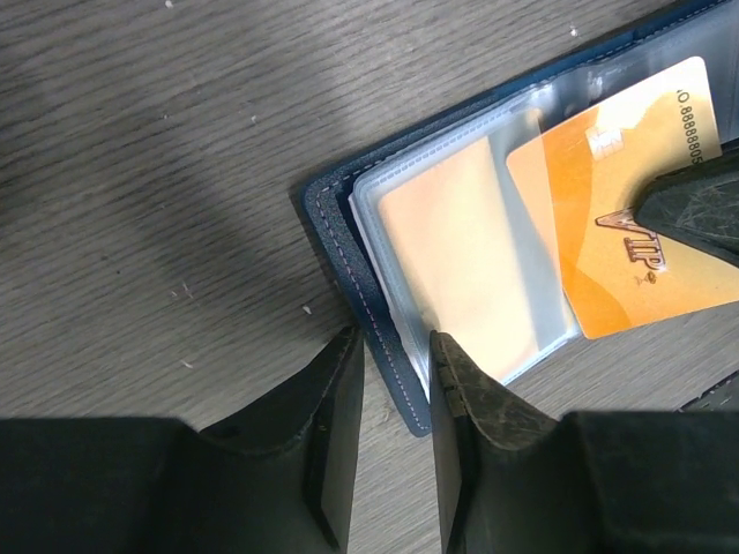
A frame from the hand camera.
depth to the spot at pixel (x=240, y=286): 0.131m
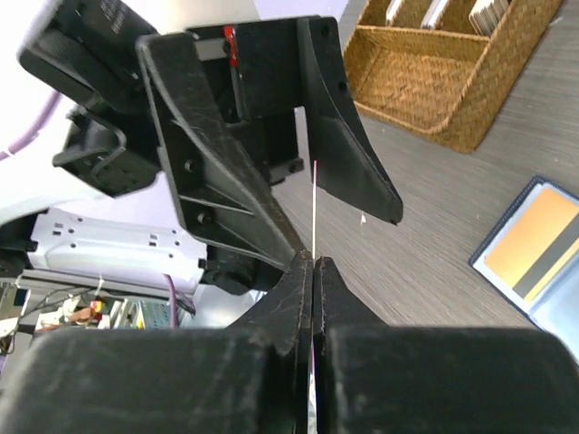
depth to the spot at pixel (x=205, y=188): 0.210m
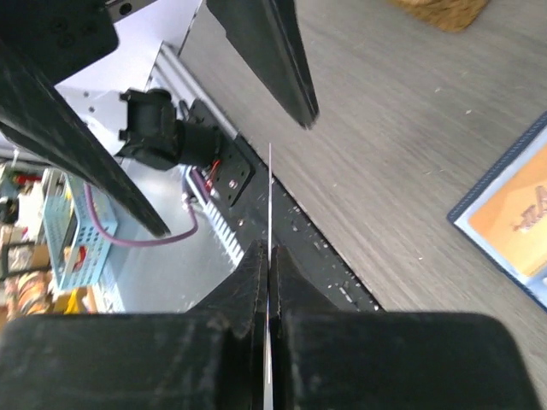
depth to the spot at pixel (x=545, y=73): 0.253m
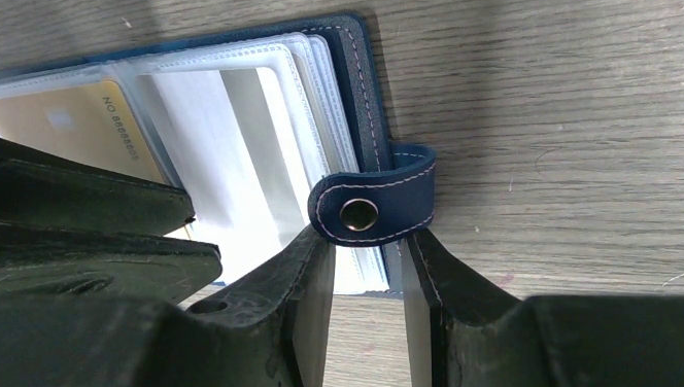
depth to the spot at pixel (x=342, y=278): 0.164m
